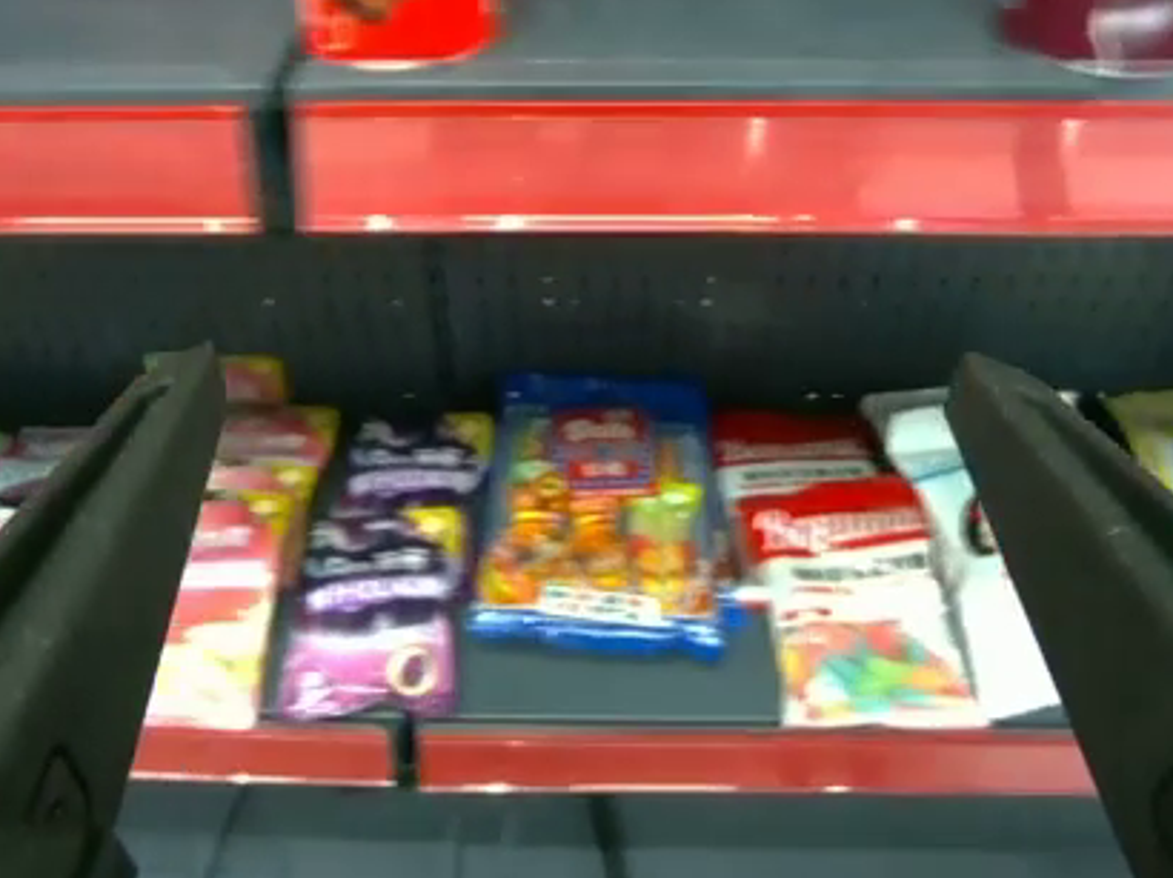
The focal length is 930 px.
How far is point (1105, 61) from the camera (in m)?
0.285
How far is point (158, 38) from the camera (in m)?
0.329
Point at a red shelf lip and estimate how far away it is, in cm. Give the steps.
Pixel: (439, 167)
Endpoints: (866, 232), (867, 103)
Span in pixels = √((867 − 866)² + (232 − 103)²) = 129 px
True span ≈ 3.9 cm
Depth = focal length × true span / span in pixels = 930 × 3.9 / 129 = 28.1 cm
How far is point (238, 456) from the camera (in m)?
0.717
